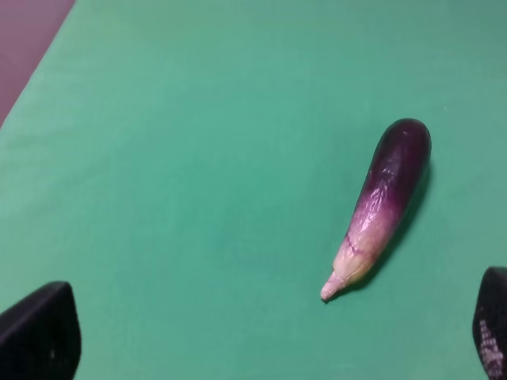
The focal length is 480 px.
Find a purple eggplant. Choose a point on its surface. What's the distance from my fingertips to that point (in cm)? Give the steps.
Where the fingertips would meet: pixel (270, 309), depth ≈ 12.4 cm
Purple eggplant: pixel (382, 203), depth ≈ 35.7 cm
Ahead = object depth - fingertip depth = 35.7 - 12.4 = 23.3 cm
Right of the fingertips ≈ 8.9 cm
Down from the fingertips ≈ -2.2 cm
Straight-line distance = sqrt(ahead^2 + right^2 + down^2) = sqrt(23.3^2 + 8.9^2 + (-2.2)^2) = 25.0 cm
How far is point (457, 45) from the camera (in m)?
0.498
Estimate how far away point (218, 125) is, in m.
0.427
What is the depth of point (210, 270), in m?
0.357
